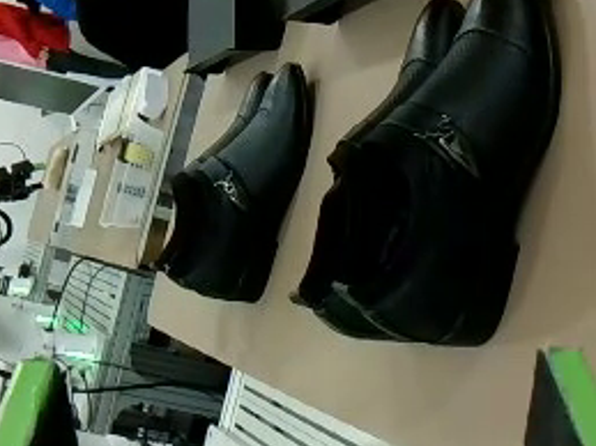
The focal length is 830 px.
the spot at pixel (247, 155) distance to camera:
88.3 centimetres.
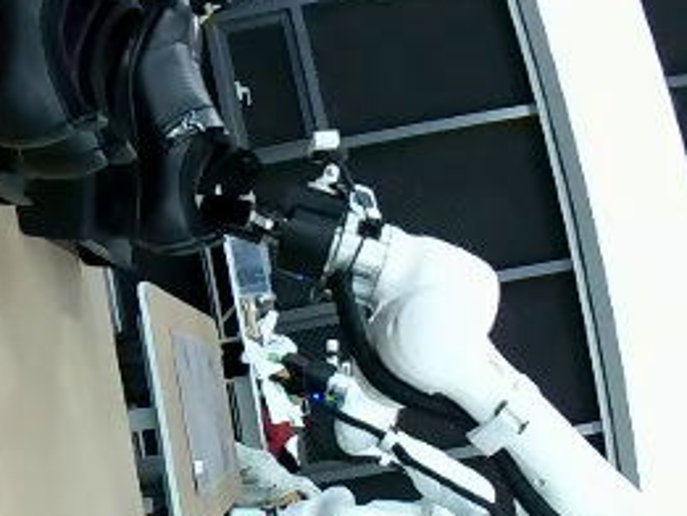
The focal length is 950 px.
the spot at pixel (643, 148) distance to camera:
454.6 centimetres.
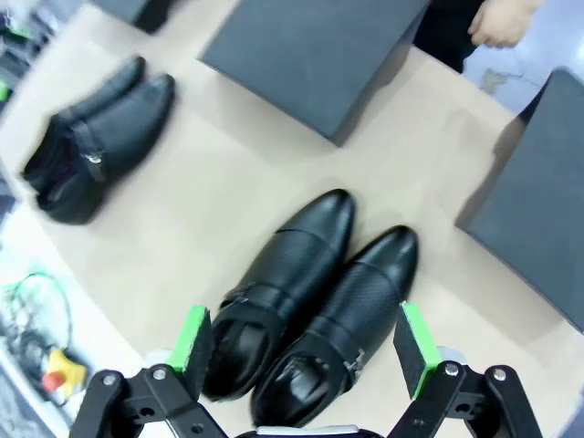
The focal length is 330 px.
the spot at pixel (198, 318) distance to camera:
13.3 centimetres.
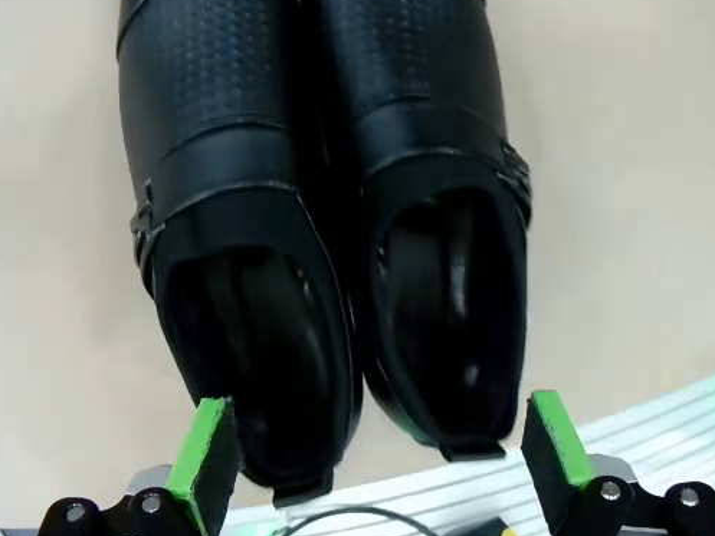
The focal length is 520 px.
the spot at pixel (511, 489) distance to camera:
50.7 centimetres.
